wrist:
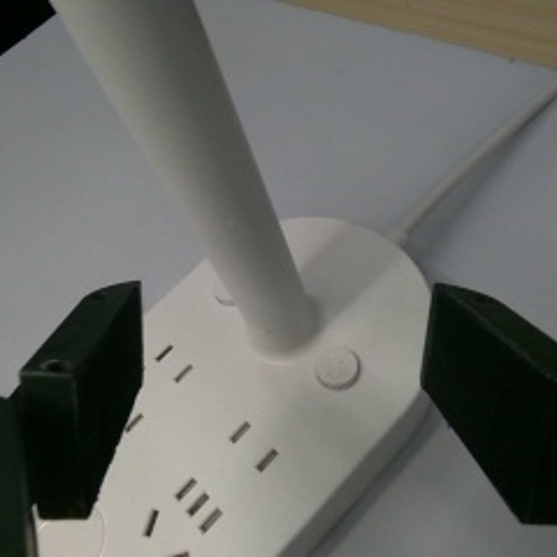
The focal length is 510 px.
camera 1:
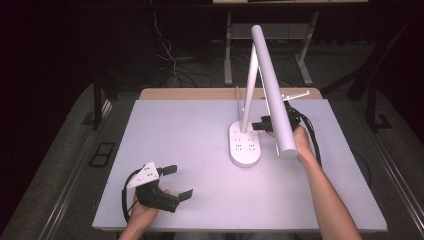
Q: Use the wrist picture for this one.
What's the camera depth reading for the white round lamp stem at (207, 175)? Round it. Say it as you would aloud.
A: Eleven centimetres.
